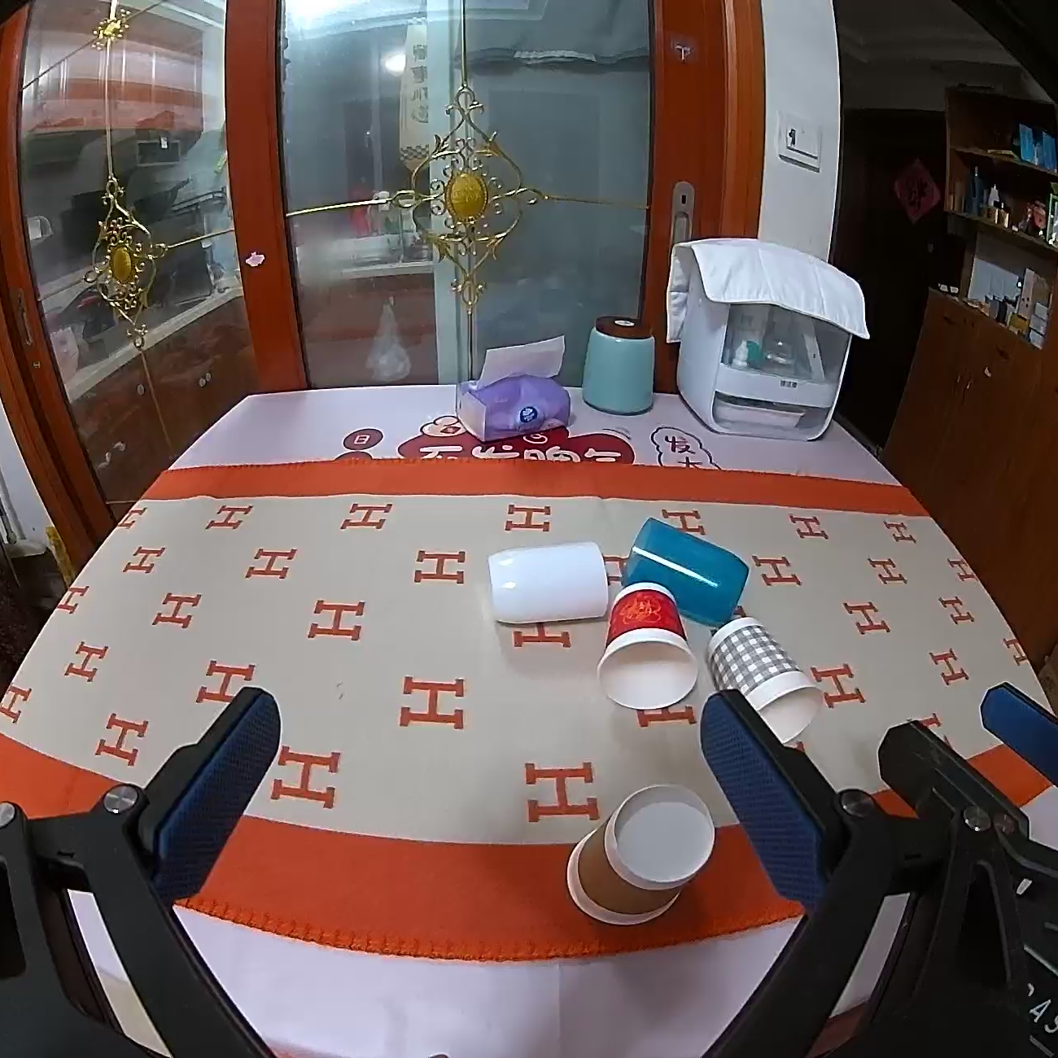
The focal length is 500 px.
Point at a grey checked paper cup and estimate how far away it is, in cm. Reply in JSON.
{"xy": [764, 676], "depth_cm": 29.1}
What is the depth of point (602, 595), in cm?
38.4
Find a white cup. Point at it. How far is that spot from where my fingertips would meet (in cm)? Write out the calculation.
Where the fingertips would meet: pixel (483, 682), depth ~ 13.1 cm
White cup: pixel (548, 583), depth ~ 38.6 cm
Ahead = object depth - fingertip depth = 38.6 - 13.1 = 25.5 cm
Right of the fingertips ~ 5.0 cm
Down from the fingertips ~ -1.1 cm
Total distance = sqrt(ahead**2 + right**2 + down**2) = sqrt(25.5**2 + 5.0**2 + (-1.1)**2) = 26.0 cm
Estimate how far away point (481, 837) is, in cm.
27.7
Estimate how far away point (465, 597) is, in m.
0.439
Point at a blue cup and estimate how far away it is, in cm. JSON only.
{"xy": [687, 570], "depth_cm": 39.1}
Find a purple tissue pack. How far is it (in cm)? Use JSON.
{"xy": [512, 404], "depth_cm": 64.4}
